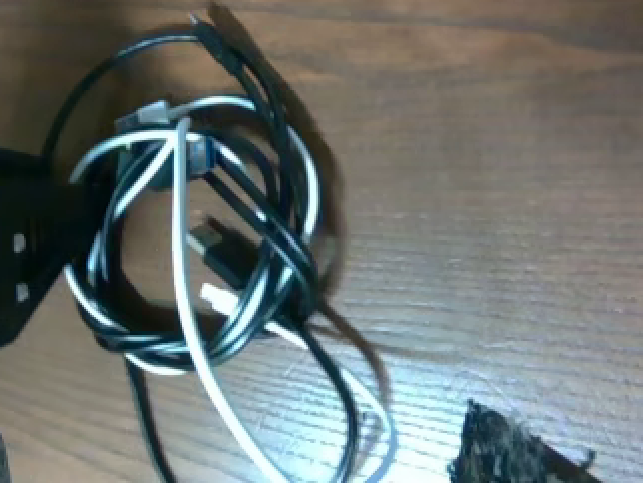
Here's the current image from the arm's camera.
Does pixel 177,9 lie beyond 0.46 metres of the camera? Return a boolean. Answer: false
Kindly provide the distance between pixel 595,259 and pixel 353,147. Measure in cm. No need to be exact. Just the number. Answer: 9
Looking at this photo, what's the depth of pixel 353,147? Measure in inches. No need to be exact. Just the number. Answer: 10
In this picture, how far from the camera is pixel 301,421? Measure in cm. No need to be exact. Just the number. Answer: 25
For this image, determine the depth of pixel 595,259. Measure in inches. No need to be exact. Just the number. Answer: 9
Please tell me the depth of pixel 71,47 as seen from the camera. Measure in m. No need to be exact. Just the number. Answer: 0.29
